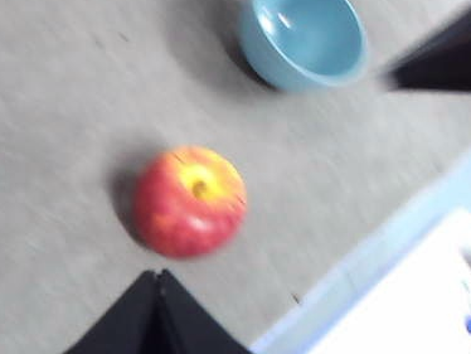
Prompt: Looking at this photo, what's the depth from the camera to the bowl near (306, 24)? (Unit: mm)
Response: 545 mm

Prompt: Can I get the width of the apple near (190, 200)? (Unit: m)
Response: 0.083 m

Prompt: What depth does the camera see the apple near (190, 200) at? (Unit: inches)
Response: 15.1 in

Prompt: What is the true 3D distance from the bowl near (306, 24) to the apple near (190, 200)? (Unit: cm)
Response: 25.8 cm

